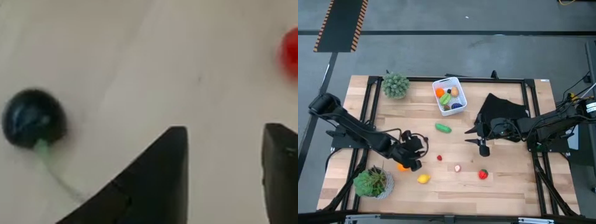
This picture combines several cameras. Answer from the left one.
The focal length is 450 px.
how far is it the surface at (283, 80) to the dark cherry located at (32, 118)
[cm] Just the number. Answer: 10.7
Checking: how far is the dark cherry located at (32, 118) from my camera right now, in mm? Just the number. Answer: 175
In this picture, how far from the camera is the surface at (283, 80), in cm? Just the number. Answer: 19.7
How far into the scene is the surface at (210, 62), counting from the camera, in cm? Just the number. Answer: 20.0
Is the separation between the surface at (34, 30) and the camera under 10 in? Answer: yes
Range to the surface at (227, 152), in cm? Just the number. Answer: 18.9
